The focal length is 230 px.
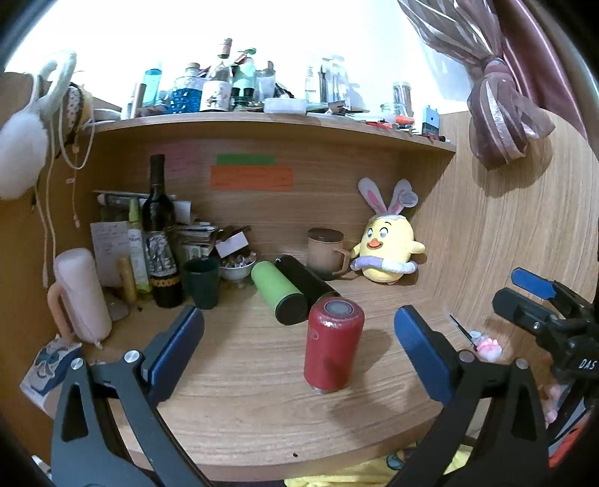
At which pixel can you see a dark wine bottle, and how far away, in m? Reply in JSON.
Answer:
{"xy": [160, 232], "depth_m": 0.358}

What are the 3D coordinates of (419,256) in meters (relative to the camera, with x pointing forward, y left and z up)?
(0.553, -0.321, -0.036)

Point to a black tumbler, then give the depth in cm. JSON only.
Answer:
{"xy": [307, 280], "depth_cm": 46.2}

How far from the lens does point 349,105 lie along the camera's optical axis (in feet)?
1.656

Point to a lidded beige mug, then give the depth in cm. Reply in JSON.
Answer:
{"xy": [325, 251], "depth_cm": 55.1}

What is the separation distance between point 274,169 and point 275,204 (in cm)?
9.1

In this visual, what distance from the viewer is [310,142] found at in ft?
1.796

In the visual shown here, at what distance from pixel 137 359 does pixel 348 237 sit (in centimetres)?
63.4

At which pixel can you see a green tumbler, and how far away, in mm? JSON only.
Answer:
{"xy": [276, 292], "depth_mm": 409}

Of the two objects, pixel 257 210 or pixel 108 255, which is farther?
pixel 257 210

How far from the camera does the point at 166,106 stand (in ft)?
1.014

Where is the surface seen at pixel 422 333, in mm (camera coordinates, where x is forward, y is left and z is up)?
(81, -51, -38)

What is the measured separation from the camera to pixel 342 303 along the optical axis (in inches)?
9.71

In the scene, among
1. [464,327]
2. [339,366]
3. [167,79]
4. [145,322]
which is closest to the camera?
[339,366]

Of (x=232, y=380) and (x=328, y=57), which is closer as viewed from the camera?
(x=232, y=380)

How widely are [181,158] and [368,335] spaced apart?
1.885ft

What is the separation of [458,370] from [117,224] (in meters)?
0.527

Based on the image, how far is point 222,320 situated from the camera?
39.6cm

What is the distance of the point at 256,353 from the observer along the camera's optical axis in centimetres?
32.6

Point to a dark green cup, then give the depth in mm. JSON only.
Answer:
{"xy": [201, 281], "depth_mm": 389}

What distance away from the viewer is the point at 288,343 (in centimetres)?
35.5

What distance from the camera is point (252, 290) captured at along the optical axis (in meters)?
0.511

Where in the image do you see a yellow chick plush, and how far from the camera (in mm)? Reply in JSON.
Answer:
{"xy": [388, 249], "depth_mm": 523}
